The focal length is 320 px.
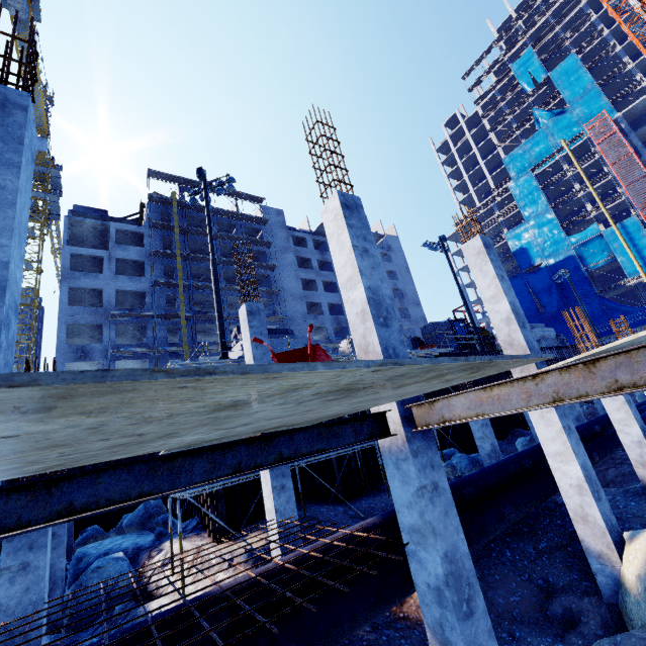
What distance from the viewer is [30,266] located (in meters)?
42.3

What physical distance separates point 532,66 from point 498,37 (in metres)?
12.2

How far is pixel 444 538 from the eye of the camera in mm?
4406

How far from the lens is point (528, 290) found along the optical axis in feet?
185

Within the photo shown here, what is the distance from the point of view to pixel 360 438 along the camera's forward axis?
463 centimetres

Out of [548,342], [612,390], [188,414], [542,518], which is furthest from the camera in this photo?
[548,342]

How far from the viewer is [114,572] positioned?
32.2ft

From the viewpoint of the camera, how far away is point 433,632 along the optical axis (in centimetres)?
431

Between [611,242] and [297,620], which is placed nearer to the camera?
[297,620]

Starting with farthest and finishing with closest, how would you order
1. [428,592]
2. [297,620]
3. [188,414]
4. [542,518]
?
1. [542,518]
2. [297,620]
3. [428,592]
4. [188,414]

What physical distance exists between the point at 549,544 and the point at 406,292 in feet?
187

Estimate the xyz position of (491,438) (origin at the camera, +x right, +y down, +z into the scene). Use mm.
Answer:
(7275, 4972, 13975)

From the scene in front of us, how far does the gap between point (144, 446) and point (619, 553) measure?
939cm

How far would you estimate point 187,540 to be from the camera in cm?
1145

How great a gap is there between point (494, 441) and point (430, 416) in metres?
11.6

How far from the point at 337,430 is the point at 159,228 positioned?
43136mm

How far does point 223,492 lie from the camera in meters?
11.6

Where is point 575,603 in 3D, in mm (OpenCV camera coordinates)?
(5605, 6216, 7200)

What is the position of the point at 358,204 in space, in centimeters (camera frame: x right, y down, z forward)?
(70, -234, 641)

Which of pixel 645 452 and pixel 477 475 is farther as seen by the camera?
pixel 645 452

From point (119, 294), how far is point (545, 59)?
81.5m

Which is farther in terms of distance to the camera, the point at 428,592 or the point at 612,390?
the point at 428,592

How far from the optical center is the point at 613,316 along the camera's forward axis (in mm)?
47086
